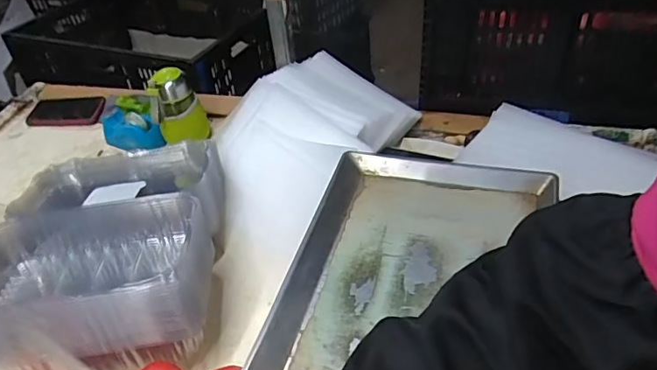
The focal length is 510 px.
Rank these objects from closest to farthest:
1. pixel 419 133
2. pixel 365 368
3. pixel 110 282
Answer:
pixel 365 368 < pixel 110 282 < pixel 419 133

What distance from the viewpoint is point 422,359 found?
311 millimetres

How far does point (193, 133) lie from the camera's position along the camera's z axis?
945 millimetres

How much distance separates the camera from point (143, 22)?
1.57 metres

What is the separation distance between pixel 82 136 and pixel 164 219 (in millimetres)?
450

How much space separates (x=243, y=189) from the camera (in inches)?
31.18

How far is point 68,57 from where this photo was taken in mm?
1199

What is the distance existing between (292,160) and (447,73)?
31.3 centimetres

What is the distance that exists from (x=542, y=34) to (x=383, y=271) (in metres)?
0.48

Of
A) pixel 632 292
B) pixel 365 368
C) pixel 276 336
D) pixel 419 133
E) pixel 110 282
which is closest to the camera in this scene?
pixel 632 292

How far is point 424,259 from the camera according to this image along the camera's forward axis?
0.55 metres

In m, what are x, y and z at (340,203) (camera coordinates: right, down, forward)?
(0.014, 0.023, 0.620)

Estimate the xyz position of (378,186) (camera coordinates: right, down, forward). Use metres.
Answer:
(0.062, 0.003, 0.638)

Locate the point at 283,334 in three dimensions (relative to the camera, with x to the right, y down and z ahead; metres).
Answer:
(-0.044, 0.145, 0.483)

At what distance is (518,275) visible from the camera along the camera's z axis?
0.30 m

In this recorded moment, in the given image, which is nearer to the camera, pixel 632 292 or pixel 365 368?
pixel 632 292

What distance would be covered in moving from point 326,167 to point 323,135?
0.224ft

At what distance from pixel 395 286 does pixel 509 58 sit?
19.45 inches

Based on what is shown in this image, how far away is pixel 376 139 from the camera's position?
0.83 m

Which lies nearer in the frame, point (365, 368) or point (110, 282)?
point (365, 368)

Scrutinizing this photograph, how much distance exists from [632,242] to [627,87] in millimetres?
633

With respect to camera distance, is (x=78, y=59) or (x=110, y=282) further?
(x=78, y=59)

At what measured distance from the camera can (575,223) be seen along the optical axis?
0.955 ft
